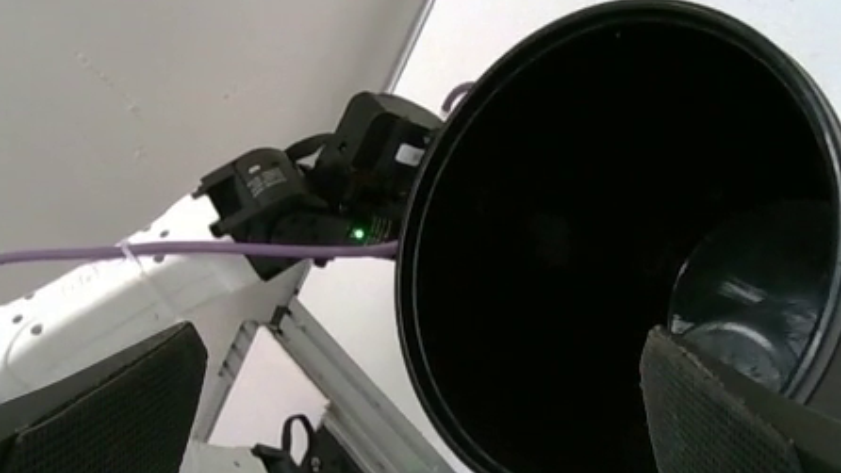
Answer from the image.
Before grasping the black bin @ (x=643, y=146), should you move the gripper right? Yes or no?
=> yes
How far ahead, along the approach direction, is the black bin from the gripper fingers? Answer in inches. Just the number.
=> 10.3
